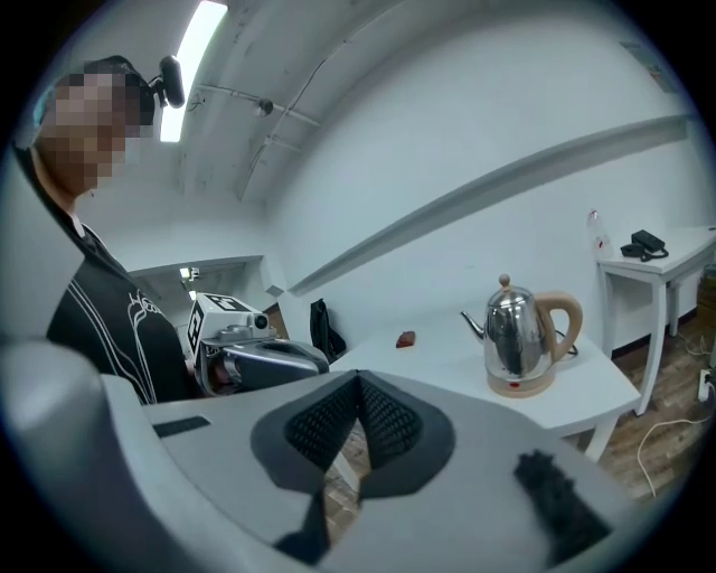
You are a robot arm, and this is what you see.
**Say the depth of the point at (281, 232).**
2.2 m.

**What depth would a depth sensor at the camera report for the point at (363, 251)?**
1.6 m.

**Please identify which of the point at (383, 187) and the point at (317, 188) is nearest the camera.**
The point at (383, 187).

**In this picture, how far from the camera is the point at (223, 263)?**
2.0 m.

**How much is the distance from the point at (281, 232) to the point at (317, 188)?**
0.9 m.

